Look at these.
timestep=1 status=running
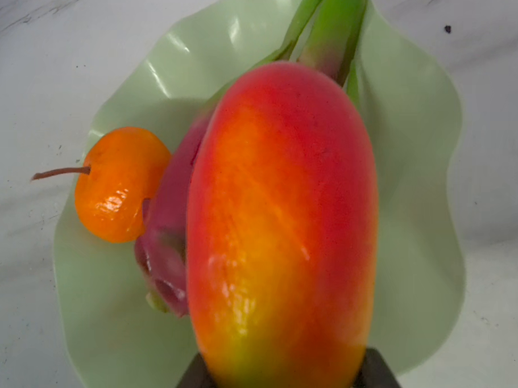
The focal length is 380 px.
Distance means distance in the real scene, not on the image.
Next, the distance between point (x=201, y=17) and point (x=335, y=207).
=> 7.7 inches
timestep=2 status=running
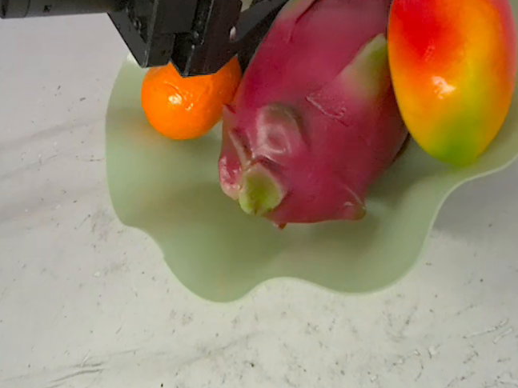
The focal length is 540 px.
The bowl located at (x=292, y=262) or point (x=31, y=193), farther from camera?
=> point (x=31, y=193)
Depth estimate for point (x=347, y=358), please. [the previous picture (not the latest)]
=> 3.2 inches
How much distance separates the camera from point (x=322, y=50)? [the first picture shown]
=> 6.6 inches
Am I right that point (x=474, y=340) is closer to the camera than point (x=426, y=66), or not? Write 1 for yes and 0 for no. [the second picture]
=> 0
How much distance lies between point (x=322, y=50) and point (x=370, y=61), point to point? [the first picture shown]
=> 1.0 inches
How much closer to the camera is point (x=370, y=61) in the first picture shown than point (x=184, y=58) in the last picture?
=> 2.9 inches
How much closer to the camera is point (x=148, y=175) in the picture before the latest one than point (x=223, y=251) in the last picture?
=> 2.8 inches
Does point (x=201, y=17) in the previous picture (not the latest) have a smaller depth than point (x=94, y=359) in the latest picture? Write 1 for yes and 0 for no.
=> 1
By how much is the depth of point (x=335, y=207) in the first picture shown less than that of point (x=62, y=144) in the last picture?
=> 13.4 inches
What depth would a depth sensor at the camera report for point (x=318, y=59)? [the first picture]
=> 6.6 inches
